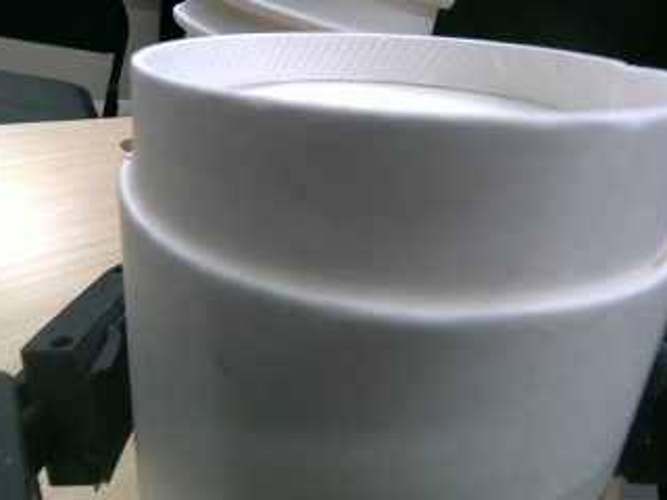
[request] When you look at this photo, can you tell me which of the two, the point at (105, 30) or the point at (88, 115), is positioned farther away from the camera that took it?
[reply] The point at (88, 115).
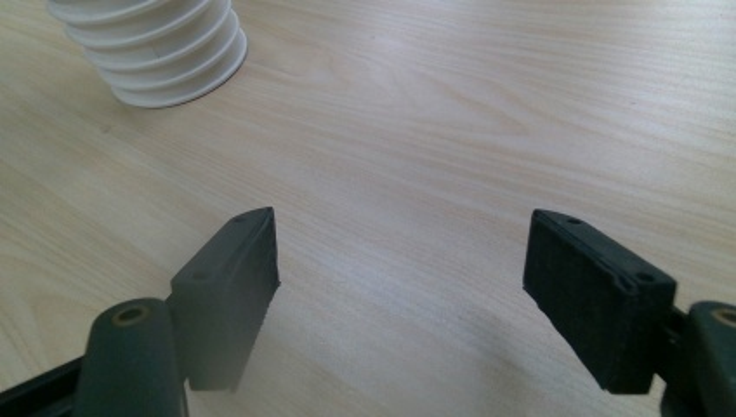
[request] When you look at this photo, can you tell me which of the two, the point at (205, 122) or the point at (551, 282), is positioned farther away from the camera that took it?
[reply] The point at (205, 122).
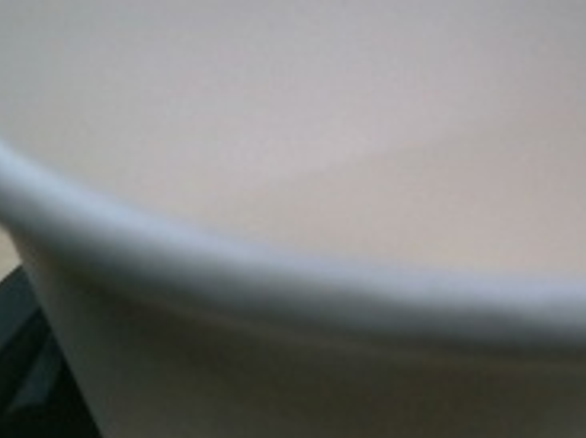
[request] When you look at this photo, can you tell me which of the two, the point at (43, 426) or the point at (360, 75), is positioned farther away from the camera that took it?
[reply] The point at (360, 75).
